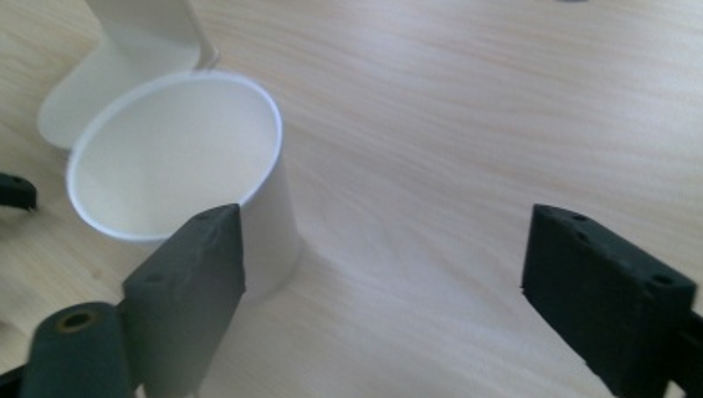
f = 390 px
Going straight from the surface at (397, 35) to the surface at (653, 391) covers 28.6cm.
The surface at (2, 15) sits 38.9cm from the camera.
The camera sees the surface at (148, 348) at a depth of 6.0cm.
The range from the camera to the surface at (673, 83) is 25.0cm.
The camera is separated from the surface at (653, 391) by 6.9cm.
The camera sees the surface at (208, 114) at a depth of 17.2cm.
